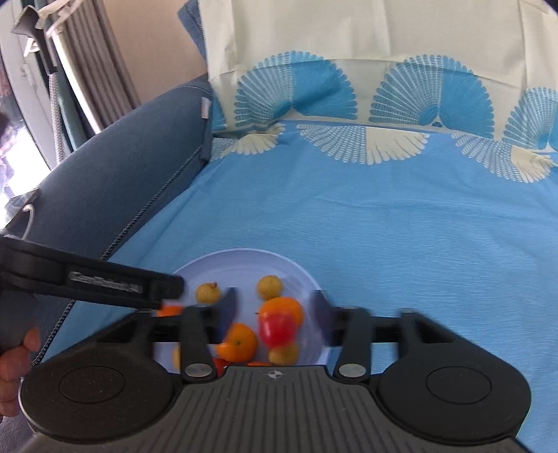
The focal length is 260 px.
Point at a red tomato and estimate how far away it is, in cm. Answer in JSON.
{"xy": [278, 328], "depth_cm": 20.8}
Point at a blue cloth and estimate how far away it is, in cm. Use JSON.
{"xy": [438, 236], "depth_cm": 27.1}
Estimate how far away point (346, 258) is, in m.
0.28
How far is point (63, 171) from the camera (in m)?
0.30
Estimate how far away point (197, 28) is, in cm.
47.0
